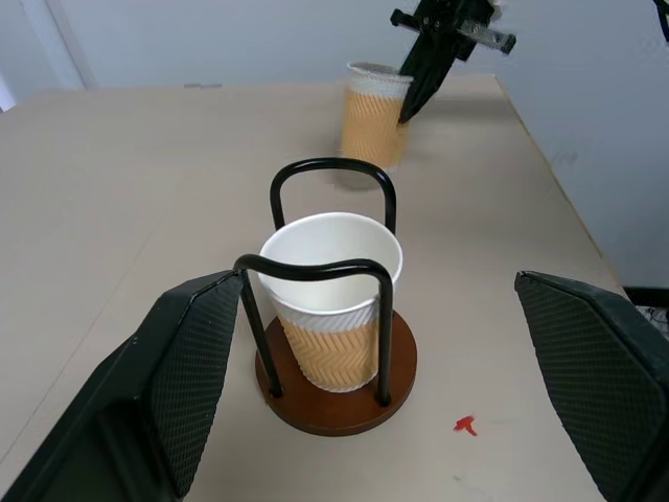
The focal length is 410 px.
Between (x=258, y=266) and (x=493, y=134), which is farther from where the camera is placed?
(x=493, y=134)

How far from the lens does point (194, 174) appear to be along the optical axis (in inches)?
18.28

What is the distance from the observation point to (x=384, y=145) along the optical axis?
399 millimetres

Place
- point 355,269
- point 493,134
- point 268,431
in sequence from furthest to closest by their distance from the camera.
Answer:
point 493,134
point 268,431
point 355,269

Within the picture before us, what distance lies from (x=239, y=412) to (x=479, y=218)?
0.847ft

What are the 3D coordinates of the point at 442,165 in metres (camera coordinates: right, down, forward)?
(0.117, -0.094, 0.441)

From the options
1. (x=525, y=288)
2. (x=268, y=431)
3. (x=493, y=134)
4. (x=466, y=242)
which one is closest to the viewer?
(x=525, y=288)

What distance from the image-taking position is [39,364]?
28.3 centimetres

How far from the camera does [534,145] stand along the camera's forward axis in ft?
1.510

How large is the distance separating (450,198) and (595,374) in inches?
13.33

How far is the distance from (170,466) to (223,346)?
29 mm

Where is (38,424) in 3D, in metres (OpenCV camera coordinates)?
(-0.180, 0.105, 0.250)

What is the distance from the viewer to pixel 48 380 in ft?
0.893

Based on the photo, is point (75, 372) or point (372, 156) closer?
point (75, 372)

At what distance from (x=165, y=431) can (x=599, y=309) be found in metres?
0.077

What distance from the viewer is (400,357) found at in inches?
10.17

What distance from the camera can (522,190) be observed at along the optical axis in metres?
0.397

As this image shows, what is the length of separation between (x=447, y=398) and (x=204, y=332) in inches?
7.96

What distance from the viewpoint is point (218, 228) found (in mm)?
385

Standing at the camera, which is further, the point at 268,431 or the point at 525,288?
the point at 268,431

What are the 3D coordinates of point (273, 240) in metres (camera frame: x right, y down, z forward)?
(-0.032, -0.007, 0.219)

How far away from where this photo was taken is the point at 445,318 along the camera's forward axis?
0.288m

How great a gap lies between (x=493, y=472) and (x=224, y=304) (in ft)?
0.627
